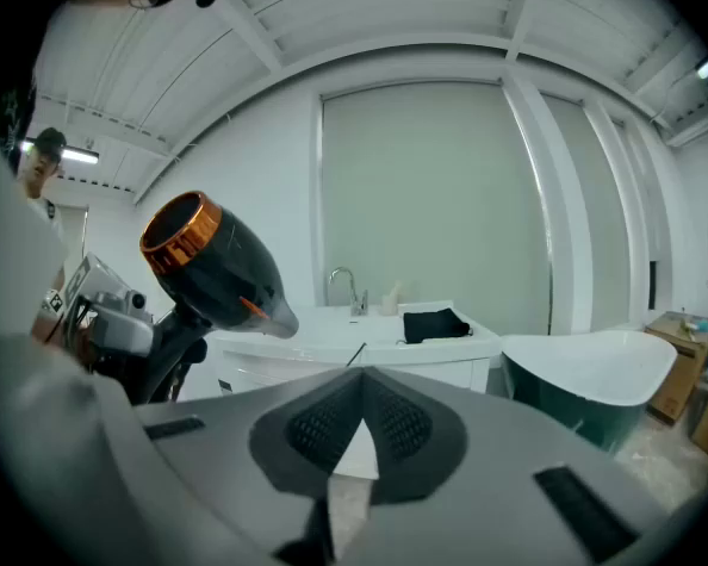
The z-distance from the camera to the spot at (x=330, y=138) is 1172 mm.
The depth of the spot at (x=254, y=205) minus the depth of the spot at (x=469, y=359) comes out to 720 mm.
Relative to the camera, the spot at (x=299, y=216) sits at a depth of 1056 mm.
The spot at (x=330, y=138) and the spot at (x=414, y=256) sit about 1121 mm from each other.
